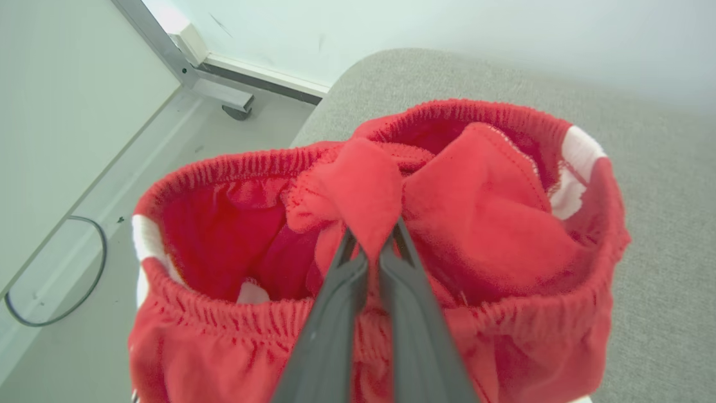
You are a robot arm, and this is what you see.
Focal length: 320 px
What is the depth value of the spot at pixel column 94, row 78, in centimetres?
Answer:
~62.9 centimetres
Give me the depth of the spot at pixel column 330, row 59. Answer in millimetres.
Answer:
~596 millimetres
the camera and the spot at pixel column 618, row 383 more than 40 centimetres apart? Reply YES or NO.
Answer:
NO
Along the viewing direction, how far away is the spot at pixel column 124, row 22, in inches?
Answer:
~26.2 inches
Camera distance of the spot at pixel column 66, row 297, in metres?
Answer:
~0.595 metres
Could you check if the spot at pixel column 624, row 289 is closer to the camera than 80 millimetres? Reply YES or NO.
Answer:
NO
